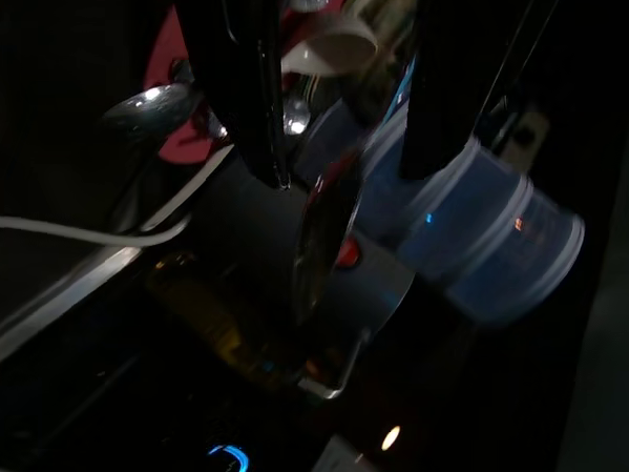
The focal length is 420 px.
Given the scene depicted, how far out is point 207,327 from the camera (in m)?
0.497

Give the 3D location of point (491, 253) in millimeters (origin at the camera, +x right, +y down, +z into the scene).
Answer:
(245, 25, 573)

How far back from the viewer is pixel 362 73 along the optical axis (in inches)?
17.16

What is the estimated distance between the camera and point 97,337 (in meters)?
0.472

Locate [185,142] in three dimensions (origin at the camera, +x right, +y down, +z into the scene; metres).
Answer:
(-0.099, -0.072, 0.313)

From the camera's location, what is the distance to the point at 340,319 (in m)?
0.436

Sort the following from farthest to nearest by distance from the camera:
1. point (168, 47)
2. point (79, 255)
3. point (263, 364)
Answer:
1. point (263, 364)
2. point (79, 255)
3. point (168, 47)

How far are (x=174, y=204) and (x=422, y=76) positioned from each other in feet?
1.070

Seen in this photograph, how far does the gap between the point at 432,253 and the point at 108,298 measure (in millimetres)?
437

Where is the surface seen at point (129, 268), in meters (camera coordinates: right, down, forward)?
(-0.209, 0.037, 0.459)

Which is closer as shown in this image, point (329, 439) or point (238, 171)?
point (238, 171)

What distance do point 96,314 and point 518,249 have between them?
54.2 cm

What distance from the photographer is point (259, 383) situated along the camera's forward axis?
0.488m

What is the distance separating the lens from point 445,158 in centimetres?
9.1

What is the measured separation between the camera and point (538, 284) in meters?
0.548

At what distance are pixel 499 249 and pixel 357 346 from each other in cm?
27.9

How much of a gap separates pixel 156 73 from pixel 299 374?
0.390 m

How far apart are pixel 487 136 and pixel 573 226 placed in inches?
10.66

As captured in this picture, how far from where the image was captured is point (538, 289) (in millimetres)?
550

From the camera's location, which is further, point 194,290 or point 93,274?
point 194,290

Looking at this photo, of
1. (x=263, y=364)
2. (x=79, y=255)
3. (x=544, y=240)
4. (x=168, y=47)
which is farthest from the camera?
(x=544, y=240)

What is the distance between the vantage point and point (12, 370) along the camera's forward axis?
38.4cm

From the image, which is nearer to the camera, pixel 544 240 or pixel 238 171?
pixel 238 171
